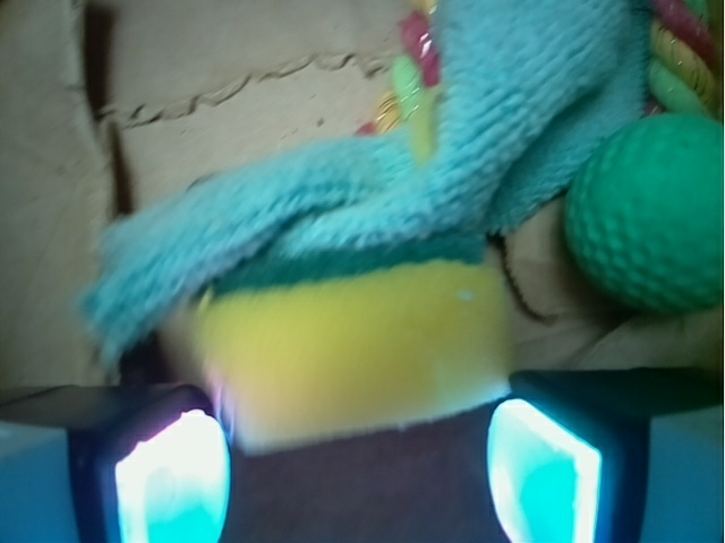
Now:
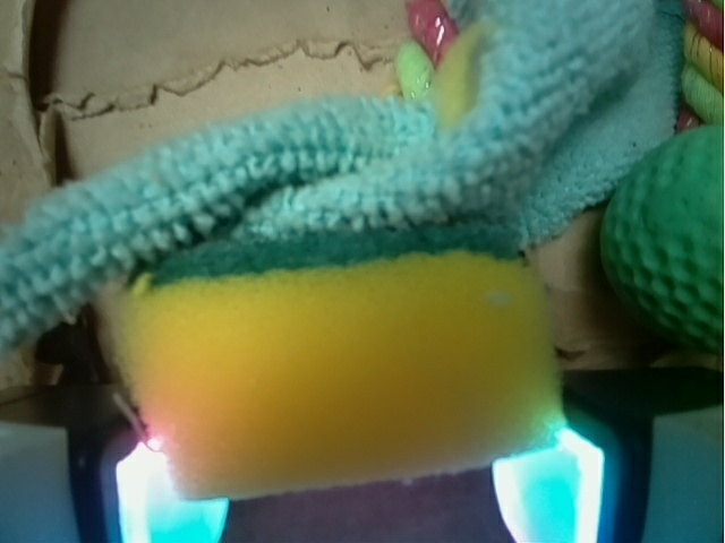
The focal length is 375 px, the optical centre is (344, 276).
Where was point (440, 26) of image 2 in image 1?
[424, 41]
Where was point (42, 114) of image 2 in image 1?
[101, 123]
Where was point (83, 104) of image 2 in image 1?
[135, 114]
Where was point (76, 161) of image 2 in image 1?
[131, 161]
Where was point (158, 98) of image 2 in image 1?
[196, 108]
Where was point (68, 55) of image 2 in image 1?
[119, 72]
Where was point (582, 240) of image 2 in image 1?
[551, 215]
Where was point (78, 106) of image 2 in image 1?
[131, 116]
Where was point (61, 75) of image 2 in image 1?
[114, 89]
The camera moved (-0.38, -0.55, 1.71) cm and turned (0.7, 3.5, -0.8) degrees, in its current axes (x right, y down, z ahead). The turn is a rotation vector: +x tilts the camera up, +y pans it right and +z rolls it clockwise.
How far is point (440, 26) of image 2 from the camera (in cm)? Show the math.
In image 1: (424, 41)
Lens distortion: too large to triangulate
Estimated depth ≈ 6.8 cm
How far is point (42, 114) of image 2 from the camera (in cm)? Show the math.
In image 1: (101, 123)
Lens distortion: too large to triangulate
Estimated depth ≈ 8.2 cm
